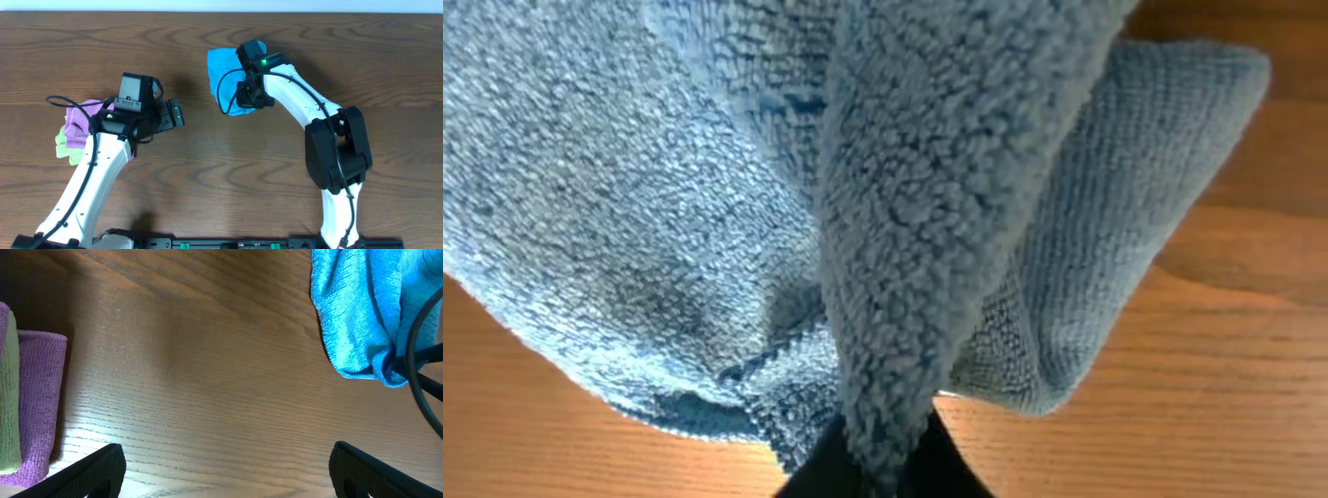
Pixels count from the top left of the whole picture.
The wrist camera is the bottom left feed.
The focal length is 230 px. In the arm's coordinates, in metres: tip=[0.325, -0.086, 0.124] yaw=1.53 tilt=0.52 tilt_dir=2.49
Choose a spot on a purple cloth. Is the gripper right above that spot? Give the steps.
Purple cloth: pixel (38, 401)
Going straight down, the gripper lands at: (180, 402)
Offset right in the image ≈ -0.107 m
Offset up in the image ≈ 0.010 m
Image right, in the arm's axes = (cos(yaw), sin(yaw)) = (cos(1.53), sin(1.53)) = (0.041, 0.999)
Image up, in the arm's axes = (-sin(yaw), cos(yaw)) = (-0.999, 0.041)
Move = offset right × image right + offset up × image up = -0.107 × (0.041, 0.999) + 0.010 × (-0.999, 0.041) = (-0.014, -0.106) m
Goal = tip + move = (0.325, -0.086) + (-0.014, -0.106) = (0.311, -0.192) m
Length of the move = √((-0.014)² + (-0.106)²) = 0.107 m
Lined up (within 0.02 m)? 0.107 ≥ 0.02, so no
